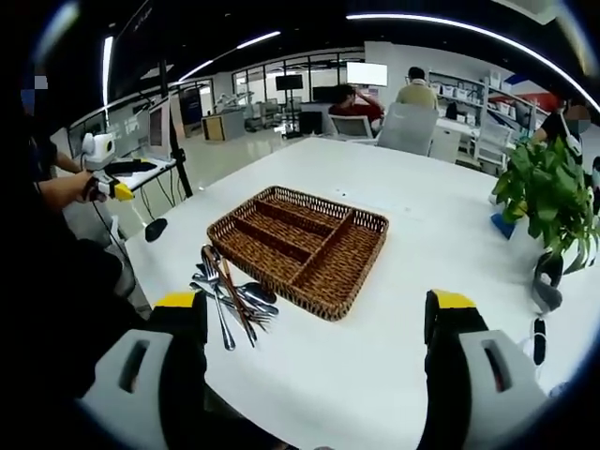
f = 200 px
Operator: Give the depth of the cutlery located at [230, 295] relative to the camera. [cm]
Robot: The distance from the camera to the cutlery located at [230, 295] is 33.1 centimetres.
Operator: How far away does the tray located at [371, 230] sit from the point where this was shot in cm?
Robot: Seen from the camera, the tray located at [371, 230] lies at a depth of 46.6 centimetres.
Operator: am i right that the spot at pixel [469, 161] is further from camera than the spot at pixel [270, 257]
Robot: yes
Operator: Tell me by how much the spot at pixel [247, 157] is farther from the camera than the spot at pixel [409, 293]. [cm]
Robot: The spot at pixel [247, 157] is farther from the camera than the spot at pixel [409, 293] by 319.0 centimetres.
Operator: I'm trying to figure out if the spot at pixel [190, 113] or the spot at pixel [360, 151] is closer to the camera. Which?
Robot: Comparing the spot at pixel [190, 113] with the spot at pixel [360, 151], the nearer to the camera is the spot at pixel [360, 151].
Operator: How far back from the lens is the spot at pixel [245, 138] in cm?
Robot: The spot at pixel [245, 138] has a depth from the camera of 485.2 centimetres.
